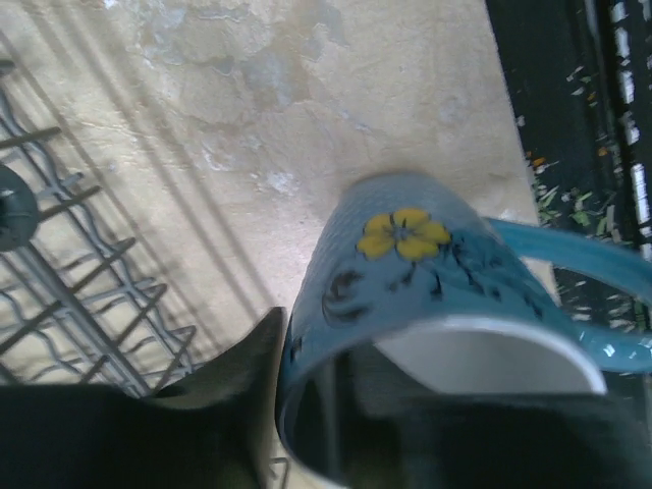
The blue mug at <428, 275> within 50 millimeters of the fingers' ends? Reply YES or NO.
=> NO
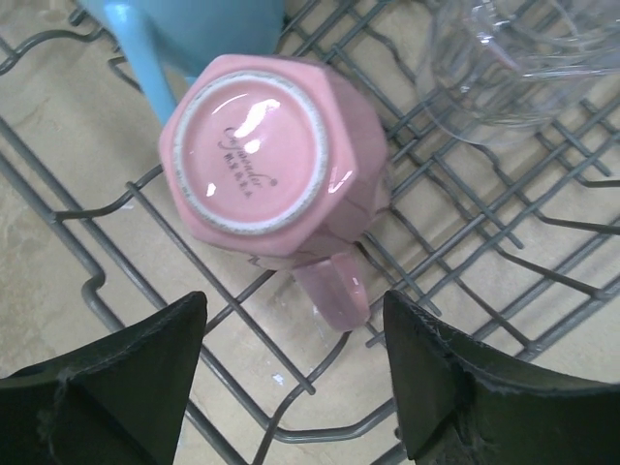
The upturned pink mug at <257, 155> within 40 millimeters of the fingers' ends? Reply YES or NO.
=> NO
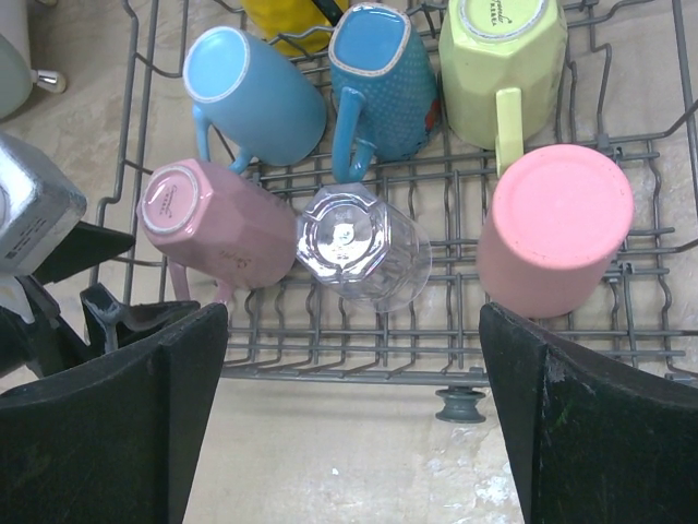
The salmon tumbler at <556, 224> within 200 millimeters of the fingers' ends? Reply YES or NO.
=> YES
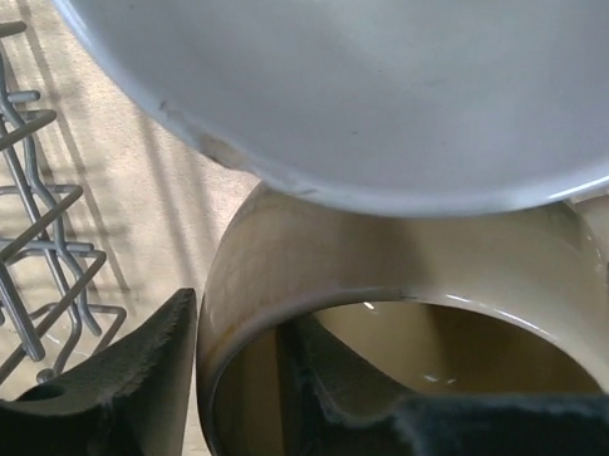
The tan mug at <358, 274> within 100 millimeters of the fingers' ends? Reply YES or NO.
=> YES
